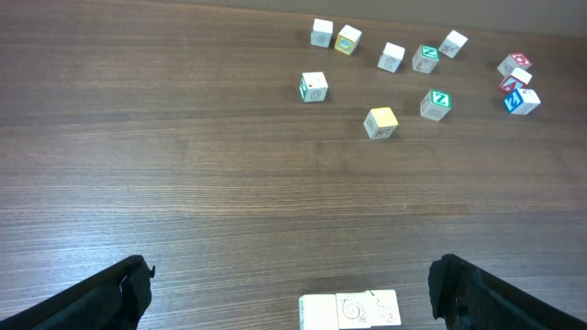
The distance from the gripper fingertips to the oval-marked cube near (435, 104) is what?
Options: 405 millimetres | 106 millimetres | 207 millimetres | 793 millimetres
405 millimetres
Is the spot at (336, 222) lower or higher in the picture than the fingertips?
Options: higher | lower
higher
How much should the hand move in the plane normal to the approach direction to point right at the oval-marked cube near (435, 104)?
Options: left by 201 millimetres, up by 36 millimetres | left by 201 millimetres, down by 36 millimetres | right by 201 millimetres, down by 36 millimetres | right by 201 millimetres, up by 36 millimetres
right by 201 millimetres, down by 36 millimetres
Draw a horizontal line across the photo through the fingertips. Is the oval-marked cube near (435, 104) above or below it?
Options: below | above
above
